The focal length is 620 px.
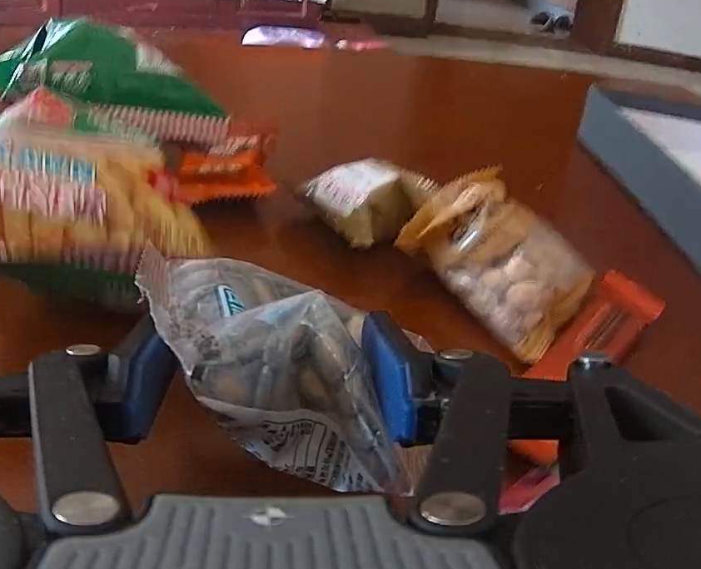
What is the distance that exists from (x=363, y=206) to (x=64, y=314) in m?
0.13

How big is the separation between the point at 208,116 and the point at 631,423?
26.3cm

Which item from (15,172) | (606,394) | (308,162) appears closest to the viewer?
(606,394)

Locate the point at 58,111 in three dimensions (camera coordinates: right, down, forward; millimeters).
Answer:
(-103, -60, 196)

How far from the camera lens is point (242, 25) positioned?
194.6 centimetres

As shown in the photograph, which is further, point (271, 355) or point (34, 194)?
point (34, 194)

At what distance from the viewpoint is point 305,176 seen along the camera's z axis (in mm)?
350

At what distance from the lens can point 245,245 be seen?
0.928 feet

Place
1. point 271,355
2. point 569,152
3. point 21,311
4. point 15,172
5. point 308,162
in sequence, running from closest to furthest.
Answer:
point 271,355 → point 15,172 → point 21,311 → point 308,162 → point 569,152

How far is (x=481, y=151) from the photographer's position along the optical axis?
1.374 feet

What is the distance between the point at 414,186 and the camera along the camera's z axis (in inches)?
11.11

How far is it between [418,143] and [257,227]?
165mm

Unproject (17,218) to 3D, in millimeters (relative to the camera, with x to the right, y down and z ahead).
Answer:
(-97, -17, 163)

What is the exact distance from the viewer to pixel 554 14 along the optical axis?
3218 mm

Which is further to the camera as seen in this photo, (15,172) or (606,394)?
(15,172)

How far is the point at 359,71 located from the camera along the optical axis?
51.3cm

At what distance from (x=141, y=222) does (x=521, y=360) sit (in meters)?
0.15

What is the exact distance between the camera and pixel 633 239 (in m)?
0.35

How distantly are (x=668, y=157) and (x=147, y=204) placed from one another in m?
0.31

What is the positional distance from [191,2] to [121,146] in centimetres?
192.3

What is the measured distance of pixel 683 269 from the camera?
32.4cm

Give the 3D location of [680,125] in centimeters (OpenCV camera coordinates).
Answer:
(28.7, -12.2, 46.5)

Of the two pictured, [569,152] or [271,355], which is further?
[569,152]
